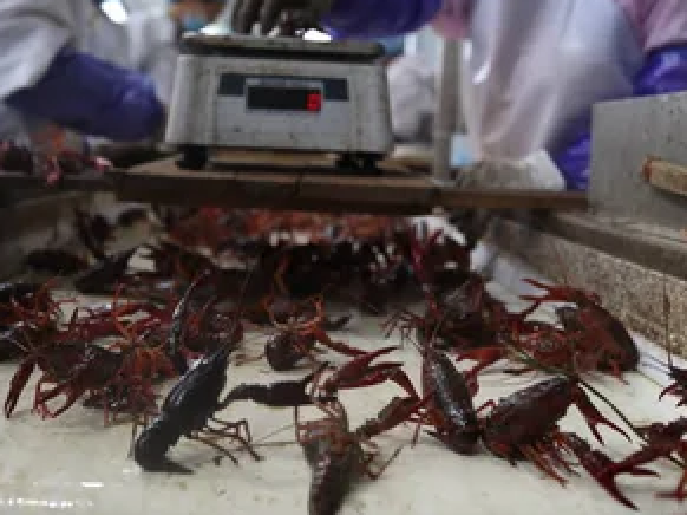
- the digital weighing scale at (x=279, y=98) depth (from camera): 970 millimeters
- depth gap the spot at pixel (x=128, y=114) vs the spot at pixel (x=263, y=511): 1008 millimeters
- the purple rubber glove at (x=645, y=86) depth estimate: 1229 millimeters
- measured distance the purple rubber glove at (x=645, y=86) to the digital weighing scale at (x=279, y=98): 518 millimeters
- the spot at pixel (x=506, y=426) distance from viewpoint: 568 millimeters
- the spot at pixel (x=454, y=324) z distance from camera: 767 millimeters
